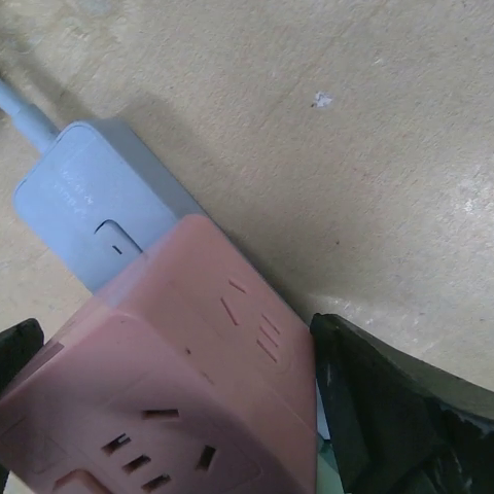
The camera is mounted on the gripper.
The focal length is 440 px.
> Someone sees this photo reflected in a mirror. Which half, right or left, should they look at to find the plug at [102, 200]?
right
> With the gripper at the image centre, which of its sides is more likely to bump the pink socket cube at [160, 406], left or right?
left
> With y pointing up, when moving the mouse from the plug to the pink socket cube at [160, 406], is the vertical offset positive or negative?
negative
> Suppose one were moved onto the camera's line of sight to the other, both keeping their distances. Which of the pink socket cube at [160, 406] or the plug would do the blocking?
the pink socket cube
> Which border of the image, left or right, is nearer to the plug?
left
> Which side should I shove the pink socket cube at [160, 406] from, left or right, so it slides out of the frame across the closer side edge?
right
